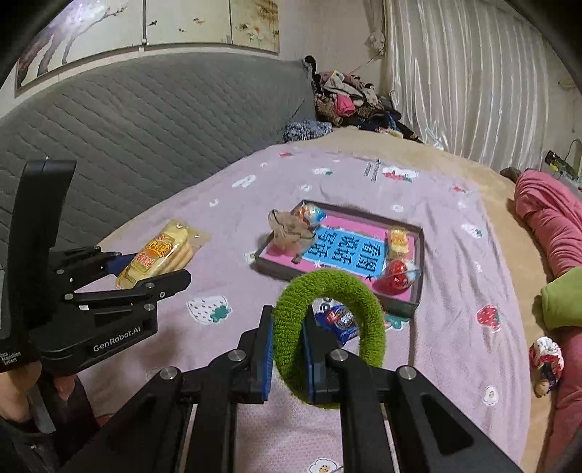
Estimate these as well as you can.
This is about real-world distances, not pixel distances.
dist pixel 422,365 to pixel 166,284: 318 mm
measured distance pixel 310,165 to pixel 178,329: 693 mm
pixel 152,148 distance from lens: 597 mm
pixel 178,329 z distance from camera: 310 mm
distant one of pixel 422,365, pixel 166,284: pixel 422,365
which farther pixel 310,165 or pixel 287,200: pixel 310,165
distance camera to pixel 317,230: 501 mm
